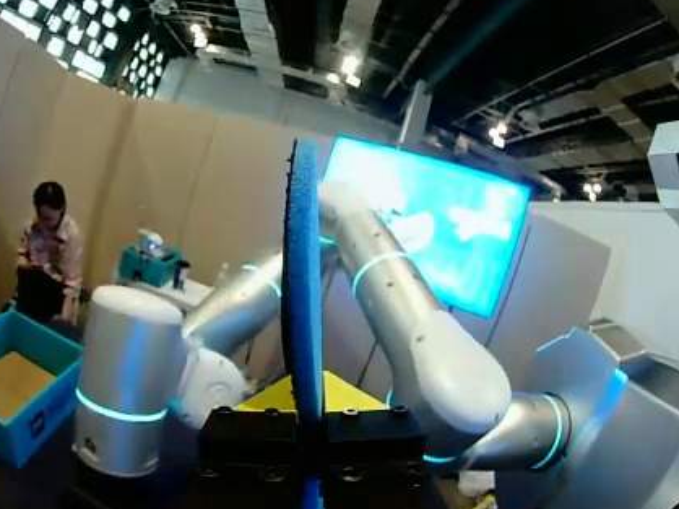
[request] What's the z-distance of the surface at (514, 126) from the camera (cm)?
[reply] Close to 597 cm.
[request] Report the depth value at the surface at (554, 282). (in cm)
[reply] It's roughly 217 cm from the lens.
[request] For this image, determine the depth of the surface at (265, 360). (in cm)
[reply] It's about 237 cm away.
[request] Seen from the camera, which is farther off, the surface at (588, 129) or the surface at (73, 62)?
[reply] The surface at (588, 129) is the more distant one.
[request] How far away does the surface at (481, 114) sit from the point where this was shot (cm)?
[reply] I'd say 615 cm.
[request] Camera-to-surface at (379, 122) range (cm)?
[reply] I'd estimate 711 cm.
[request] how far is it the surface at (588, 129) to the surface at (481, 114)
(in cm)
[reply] Somewhere around 228 cm.
